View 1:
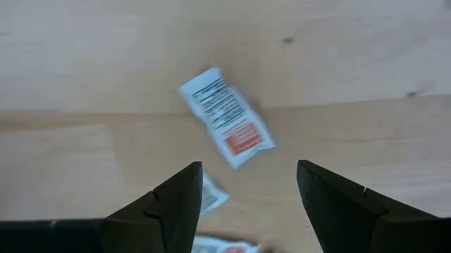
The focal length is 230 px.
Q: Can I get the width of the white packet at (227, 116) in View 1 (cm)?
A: 2.9
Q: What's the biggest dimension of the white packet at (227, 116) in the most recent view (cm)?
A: 5.9
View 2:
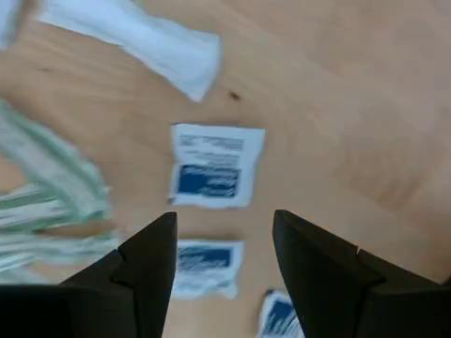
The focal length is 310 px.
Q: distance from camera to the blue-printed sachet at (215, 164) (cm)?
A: 17.4
